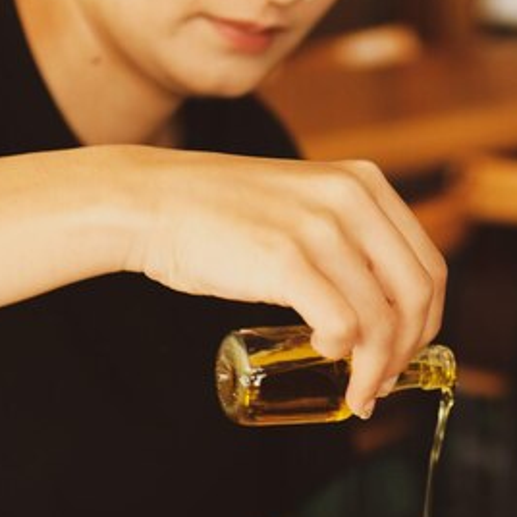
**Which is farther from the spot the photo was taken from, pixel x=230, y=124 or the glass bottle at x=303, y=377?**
Probably pixel x=230, y=124.

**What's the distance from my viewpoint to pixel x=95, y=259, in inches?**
Estimated at 36.8in.

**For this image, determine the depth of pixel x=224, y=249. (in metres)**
Somewhere near 0.899m.

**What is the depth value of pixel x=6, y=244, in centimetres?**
I'd say 93.6cm.

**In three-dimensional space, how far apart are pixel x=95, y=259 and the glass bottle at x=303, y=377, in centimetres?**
Roughly 10.0cm.

